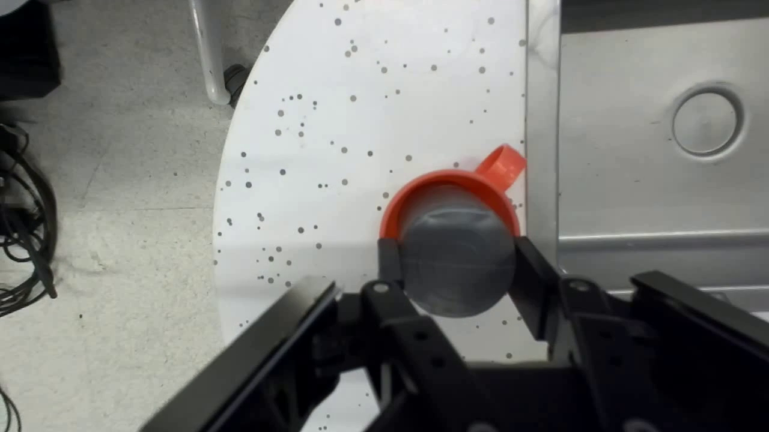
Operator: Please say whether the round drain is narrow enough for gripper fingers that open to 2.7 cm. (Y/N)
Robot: N
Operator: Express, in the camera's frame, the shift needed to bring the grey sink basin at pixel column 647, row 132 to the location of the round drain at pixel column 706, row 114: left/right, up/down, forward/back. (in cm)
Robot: right by 3.3, then up by 1.0, then back by 0.3
